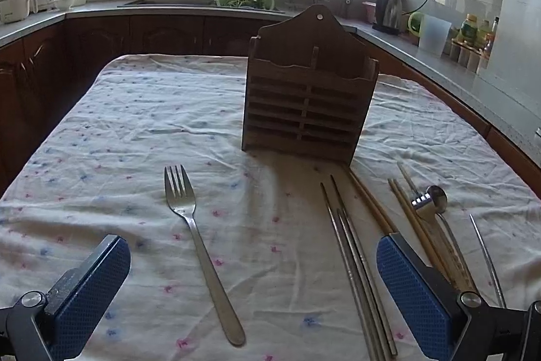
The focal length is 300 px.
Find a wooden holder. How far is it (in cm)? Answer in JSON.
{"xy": [306, 102], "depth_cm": 33.8}
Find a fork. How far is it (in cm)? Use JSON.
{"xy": [199, 247], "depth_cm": 24.2}
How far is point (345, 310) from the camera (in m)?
0.20
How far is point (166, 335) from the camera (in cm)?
17.1
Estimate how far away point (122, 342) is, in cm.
16.0
